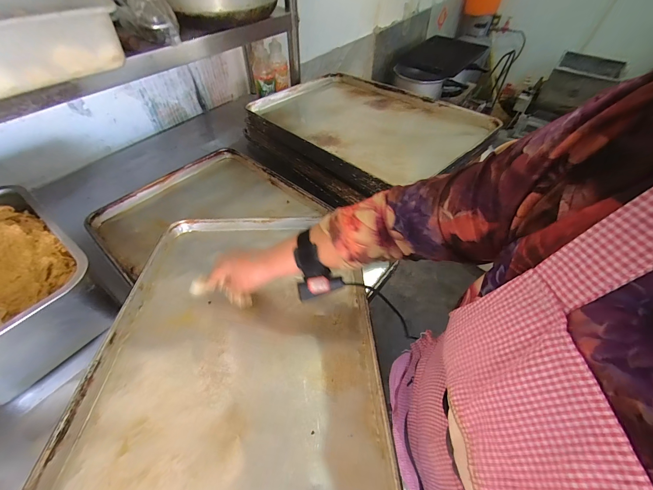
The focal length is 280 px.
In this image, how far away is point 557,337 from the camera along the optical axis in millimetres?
177

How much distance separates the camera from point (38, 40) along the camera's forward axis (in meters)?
0.426

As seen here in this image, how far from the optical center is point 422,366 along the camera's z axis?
1.302 feet

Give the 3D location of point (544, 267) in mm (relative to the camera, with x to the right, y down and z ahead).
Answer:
(149, 16, 188)

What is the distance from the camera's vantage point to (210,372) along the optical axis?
16.01 inches

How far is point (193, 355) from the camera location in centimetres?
42.4

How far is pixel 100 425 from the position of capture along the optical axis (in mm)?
355

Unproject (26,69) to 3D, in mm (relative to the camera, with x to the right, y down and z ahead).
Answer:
(-476, -278, 437)

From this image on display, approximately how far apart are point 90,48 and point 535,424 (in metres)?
0.757

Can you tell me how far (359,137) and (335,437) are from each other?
653 mm

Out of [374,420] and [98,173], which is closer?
[374,420]

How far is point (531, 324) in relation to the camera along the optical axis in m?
0.195

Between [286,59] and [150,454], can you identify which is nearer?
[150,454]

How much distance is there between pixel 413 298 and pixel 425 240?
1.165 m

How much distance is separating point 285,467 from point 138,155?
903 millimetres

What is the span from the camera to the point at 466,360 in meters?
0.240

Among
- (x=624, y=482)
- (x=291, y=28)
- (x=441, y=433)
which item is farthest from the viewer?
(x=291, y=28)

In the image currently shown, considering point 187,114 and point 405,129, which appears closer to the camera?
point 405,129

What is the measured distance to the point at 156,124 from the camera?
951 mm

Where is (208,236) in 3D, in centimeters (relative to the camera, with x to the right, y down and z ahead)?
(-26.6, -2.0, 62.4)

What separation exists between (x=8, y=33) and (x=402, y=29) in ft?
7.753

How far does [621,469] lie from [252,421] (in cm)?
35.5

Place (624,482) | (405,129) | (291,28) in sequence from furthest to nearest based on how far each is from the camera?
(291,28) > (405,129) > (624,482)
